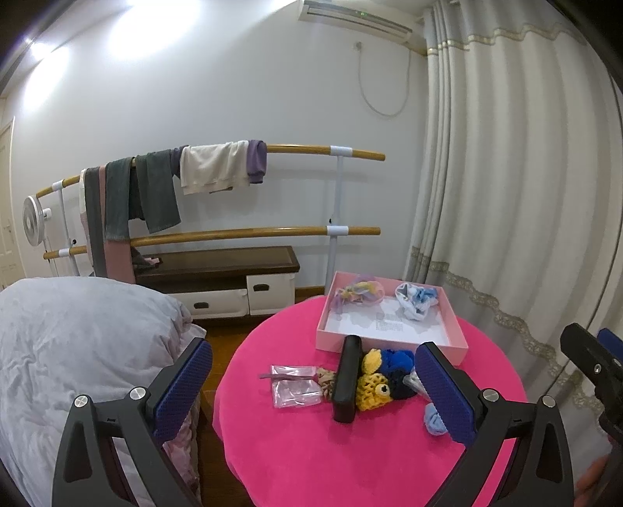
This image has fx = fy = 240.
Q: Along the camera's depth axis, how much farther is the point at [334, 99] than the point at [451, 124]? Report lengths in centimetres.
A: 26.3
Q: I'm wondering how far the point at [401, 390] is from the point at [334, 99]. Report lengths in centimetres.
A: 180.1
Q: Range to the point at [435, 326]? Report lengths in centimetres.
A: 51.6
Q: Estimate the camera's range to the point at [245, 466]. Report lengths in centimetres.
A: 24.3
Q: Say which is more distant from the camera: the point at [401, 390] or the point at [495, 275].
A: point at [495, 275]
